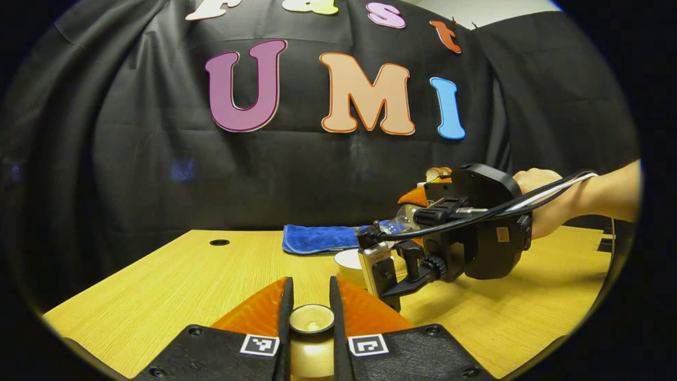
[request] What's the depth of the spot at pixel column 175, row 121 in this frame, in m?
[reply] 0.518 m
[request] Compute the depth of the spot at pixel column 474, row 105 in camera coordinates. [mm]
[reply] 777 mm
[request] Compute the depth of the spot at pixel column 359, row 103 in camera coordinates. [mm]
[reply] 625 mm
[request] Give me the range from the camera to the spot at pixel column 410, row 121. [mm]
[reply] 686 mm
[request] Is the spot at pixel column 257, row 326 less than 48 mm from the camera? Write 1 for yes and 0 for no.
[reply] 0
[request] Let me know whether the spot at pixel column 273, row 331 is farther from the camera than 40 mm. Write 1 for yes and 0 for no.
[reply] 1
